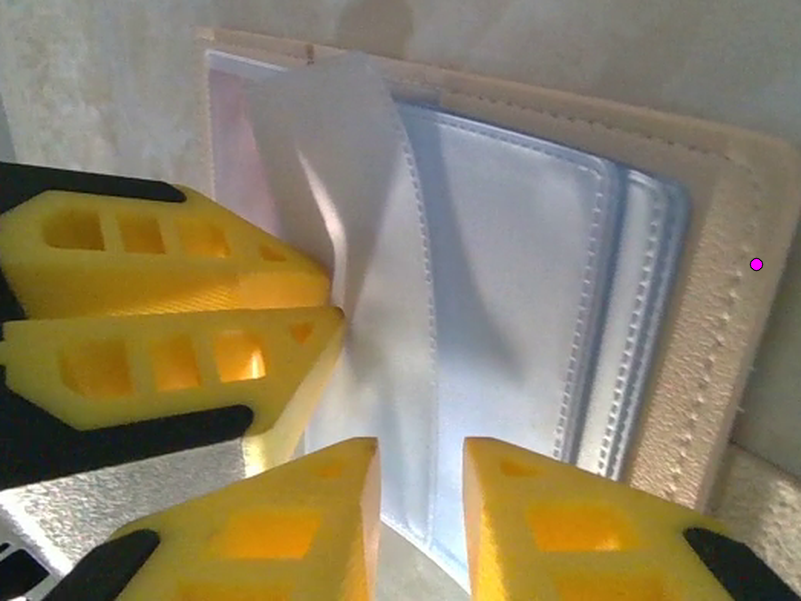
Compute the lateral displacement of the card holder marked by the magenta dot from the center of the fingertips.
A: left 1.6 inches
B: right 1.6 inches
B
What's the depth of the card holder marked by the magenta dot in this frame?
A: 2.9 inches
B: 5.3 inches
A
